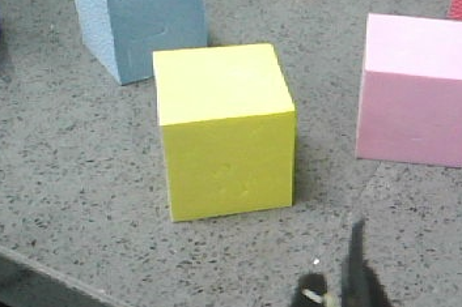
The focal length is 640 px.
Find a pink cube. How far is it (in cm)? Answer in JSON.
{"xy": [426, 80], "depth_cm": 32.6}
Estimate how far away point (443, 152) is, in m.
0.356
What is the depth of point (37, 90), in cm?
39.1
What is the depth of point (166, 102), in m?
0.289
